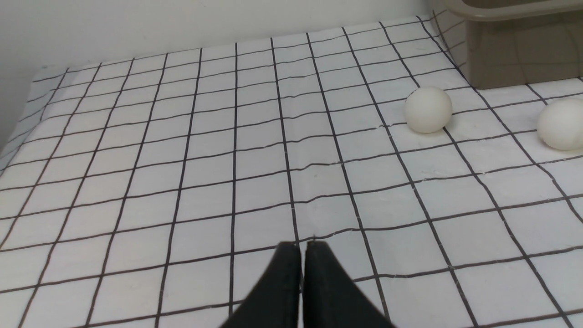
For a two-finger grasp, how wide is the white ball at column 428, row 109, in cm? 3.9 centimeters.
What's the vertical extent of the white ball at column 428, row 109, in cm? 3.6 centimeters.
